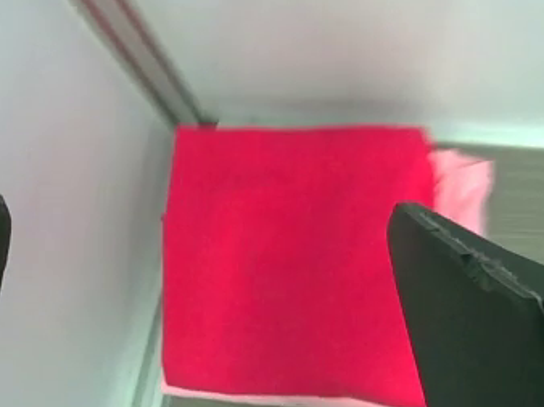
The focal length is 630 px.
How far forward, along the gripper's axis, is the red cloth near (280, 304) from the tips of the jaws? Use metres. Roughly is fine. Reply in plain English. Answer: Only counting the approach direction, the red cloth near (280, 304) is forward of the fingertip plane by 0.13 metres.
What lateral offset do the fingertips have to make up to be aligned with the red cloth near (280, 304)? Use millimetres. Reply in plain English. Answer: With respect to the gripper tips, the lateral displacement of the red cloth near (280, 304) is 50 millimetres to the right.
